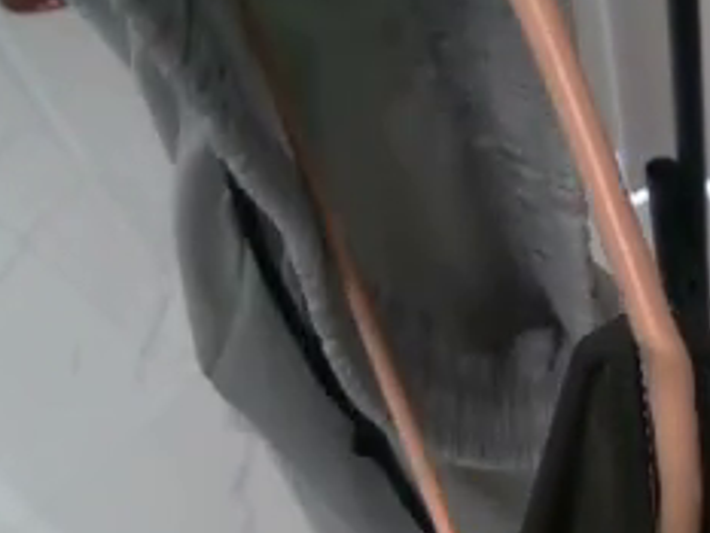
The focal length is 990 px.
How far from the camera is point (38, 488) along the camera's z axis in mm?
1671

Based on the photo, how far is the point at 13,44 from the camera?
283.1cm

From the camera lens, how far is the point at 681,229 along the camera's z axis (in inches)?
29.24

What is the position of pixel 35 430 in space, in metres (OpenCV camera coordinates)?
(-0.523, 0.281, 1.772)

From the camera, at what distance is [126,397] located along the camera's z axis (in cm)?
177.8

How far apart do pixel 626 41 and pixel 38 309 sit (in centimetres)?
119.1

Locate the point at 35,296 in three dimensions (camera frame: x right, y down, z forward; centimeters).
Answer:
(-59.2, 6.5, 204.0)

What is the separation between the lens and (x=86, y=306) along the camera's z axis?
1981mm

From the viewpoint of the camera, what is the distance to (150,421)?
172.1 cm

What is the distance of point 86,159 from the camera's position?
92.58 inches

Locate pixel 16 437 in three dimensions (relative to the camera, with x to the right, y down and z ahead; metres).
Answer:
(-0.552, 0.291, 1.772)

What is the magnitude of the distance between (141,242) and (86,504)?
2.048ft

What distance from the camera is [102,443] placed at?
5.612 feet

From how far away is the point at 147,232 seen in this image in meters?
2.104
